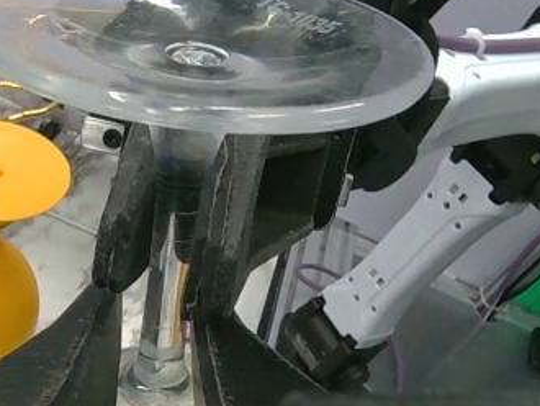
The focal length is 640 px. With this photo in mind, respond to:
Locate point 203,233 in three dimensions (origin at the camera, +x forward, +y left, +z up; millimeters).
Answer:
(108, 11, -5)

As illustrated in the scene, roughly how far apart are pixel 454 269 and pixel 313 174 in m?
0.843

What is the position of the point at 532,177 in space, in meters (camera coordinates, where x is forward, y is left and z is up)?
(0.488, -0.187, 0.018)

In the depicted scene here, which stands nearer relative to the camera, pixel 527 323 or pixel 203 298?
pixel 203 298

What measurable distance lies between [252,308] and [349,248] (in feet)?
0.693

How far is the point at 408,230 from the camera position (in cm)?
56.0

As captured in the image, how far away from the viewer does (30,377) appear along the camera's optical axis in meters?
0.083

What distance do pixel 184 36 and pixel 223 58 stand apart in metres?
0.010

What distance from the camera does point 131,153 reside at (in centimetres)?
10.7

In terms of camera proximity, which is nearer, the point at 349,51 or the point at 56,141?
the point at 349,51

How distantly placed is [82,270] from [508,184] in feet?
1.514

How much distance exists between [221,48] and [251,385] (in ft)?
0.196

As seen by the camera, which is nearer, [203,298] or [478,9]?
[203,298]

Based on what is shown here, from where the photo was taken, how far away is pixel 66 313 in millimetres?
111

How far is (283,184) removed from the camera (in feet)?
0.556

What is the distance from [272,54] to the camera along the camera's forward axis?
113mm

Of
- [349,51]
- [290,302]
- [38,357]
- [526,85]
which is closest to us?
[38,357]

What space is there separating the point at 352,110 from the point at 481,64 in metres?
0.305

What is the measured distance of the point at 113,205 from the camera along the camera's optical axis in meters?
0.102

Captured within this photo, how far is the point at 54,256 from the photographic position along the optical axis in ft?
2.366

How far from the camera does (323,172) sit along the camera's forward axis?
174 millimetres

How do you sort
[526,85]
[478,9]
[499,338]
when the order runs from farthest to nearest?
[499,338] → [478,9] → [526,85]

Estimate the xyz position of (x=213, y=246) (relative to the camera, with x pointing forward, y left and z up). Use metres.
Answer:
(0.110, 0.010, -0.007)
